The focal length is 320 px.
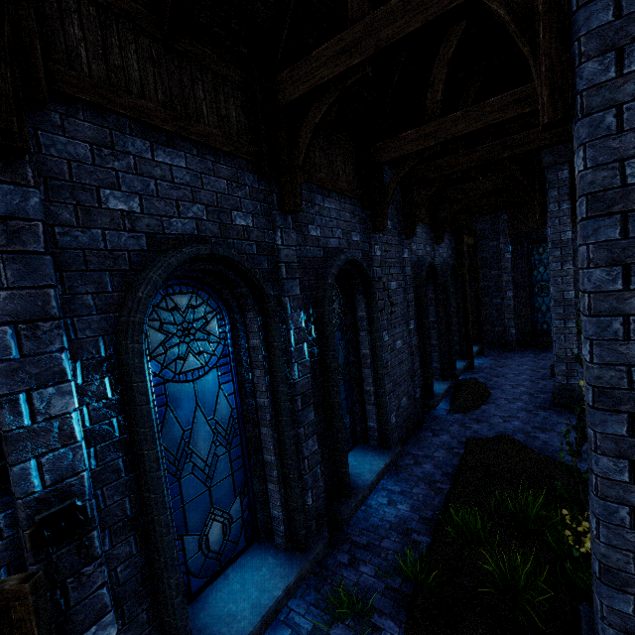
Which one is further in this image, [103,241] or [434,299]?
[434,299]

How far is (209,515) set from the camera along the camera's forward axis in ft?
12.9

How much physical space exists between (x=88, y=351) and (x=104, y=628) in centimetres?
224

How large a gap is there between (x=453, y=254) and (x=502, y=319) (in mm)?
5978

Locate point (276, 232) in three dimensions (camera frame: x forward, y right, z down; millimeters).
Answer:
(4461, -579, -1192)

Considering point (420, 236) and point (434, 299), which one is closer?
point (420, 236)

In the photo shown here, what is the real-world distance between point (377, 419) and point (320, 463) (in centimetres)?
212

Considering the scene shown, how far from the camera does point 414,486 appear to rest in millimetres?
6426

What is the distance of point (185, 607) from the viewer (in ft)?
10.3

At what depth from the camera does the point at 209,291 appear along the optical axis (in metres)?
4.06

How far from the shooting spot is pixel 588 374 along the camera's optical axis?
271cm

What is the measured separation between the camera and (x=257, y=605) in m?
3.65

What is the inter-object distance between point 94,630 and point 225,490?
5.66ft

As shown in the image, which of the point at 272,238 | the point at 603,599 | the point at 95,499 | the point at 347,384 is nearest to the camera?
the point at 95,499

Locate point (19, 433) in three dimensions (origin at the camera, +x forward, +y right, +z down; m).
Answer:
(2.21, -2.08, 0.80)

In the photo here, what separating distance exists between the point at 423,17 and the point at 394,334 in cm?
589

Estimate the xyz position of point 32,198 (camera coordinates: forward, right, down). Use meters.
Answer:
(2.32, -2.08, -0.87)

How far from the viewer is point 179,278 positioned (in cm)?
373

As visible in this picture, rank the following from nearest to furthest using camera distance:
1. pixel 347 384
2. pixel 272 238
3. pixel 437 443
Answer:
pixel 272 238, pixel 347 384, pixel 437 443

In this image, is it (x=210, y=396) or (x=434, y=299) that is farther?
(x=434, y=299)

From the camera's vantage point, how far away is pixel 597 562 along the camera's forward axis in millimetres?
2824

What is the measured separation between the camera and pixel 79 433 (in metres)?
2.49

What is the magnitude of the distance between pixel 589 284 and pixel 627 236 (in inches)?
16.3
